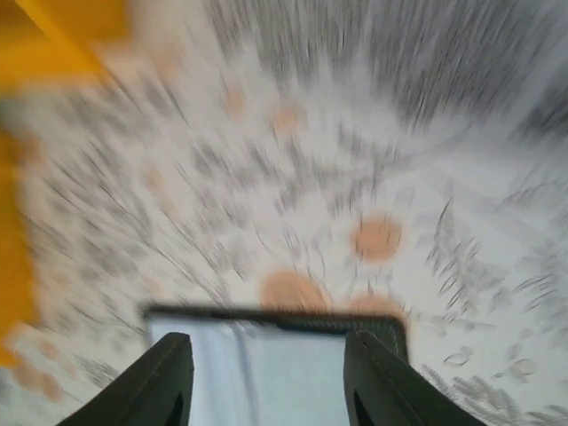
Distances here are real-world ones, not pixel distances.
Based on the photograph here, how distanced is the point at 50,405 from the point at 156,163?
0.838 feet

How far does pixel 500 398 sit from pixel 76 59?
23.5 centimetres

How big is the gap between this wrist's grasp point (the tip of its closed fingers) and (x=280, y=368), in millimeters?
114

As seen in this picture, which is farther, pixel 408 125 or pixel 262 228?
pixel 262 228

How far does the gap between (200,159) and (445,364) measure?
148 millimetres

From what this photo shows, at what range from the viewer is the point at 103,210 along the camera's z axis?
237mm

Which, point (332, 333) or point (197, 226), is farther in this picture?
point (197, 226)

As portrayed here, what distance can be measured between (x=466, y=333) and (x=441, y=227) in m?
0.044

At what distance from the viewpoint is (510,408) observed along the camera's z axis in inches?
6.04

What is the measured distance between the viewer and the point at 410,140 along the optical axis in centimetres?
15.1

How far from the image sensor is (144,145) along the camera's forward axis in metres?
0.212

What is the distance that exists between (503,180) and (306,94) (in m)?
0.084

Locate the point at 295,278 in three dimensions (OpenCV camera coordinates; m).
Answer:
(0.005, 0.032, 0.185)

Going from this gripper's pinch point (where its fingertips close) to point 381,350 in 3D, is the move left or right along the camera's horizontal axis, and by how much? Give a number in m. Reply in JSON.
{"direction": "right", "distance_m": 0.023}

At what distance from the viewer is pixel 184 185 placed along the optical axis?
20.5cm

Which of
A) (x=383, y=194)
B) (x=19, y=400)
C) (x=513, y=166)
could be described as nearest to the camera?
(x=513, y=166)

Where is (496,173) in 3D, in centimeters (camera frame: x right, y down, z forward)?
(7.7, -1.4, 14.1)

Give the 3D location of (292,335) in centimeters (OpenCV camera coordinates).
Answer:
(0.4, 6.2, 19.0)

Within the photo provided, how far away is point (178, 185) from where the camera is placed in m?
0.206

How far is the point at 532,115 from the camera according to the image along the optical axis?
0.133 meters

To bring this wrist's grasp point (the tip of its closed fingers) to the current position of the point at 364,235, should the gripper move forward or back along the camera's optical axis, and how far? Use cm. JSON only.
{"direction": "forward", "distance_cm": 7.2}

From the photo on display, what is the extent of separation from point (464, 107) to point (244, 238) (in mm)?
113

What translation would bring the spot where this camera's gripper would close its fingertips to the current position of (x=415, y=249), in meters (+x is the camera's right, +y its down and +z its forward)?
(0.057, -0.020, 0.063)

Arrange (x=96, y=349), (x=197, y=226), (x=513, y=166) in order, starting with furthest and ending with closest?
(x=96, y=349), (x=197, y=226), (x=513, y=166)

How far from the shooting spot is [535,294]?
142mm

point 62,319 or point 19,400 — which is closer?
point 62,319

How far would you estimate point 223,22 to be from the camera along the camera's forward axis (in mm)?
177
